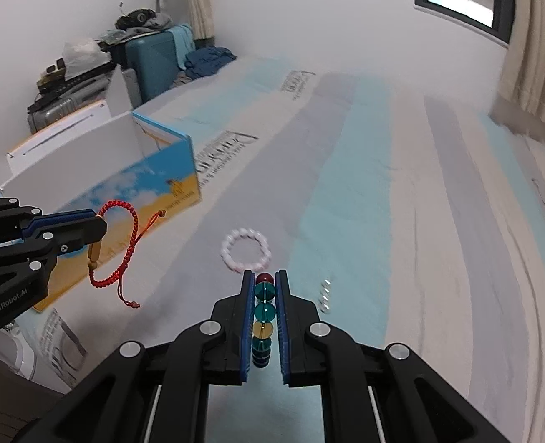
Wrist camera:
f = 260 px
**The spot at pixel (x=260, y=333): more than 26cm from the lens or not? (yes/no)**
No

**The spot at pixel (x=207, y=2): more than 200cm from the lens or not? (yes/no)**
No

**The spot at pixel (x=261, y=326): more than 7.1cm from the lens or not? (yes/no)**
Yes

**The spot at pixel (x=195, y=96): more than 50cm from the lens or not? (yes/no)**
Yes

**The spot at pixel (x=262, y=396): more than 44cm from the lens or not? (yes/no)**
No

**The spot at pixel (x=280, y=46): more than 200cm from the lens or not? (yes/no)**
No

